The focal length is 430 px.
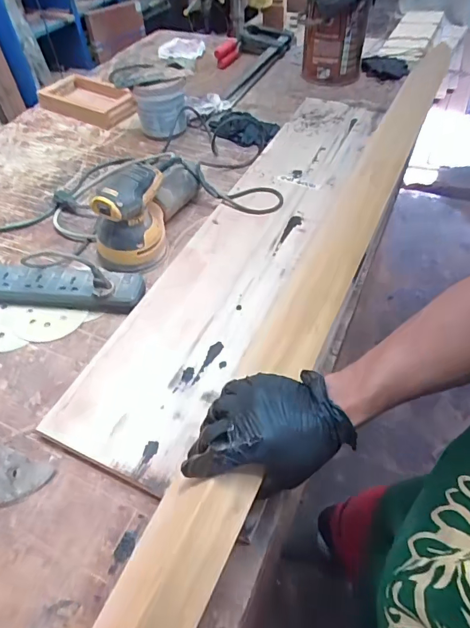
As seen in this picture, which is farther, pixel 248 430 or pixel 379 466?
pixel 379 466

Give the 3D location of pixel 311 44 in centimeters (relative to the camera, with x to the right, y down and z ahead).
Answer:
(20.5, -72.6, 114.7)

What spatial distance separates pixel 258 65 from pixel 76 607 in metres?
1.432

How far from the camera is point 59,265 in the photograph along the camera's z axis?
2.273ft

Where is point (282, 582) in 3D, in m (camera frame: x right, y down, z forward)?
(0.128, 0.728, 1.153)

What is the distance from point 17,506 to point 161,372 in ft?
0.729

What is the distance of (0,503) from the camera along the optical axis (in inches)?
18.95

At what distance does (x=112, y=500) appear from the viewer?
19.11 inches

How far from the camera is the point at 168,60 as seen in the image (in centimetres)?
142.8

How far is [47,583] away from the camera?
17.04 inches

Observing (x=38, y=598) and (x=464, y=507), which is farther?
(x=38, y=598)

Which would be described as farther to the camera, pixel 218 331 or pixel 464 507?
pixel 218 331

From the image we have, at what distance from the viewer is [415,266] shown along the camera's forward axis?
1.758 meters

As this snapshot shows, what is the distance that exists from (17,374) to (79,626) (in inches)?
12.95

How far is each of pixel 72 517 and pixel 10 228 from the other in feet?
1.898

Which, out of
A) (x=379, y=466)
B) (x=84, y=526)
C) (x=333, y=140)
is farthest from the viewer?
(x=379, y=466)

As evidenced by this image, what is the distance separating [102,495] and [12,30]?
2.356 metres

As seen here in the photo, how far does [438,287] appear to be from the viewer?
1.743m

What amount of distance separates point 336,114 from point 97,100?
2.126 ft

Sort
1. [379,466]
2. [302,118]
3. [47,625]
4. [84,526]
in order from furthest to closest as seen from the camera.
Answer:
1. [379,466]
2. [302,118]
3. [84,526]
4. [47,625]

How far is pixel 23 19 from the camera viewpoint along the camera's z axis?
209.0cm

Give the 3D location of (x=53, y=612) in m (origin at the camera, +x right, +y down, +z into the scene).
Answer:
(-0.179, 0.293, 0.418)

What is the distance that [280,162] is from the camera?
2.928 ft
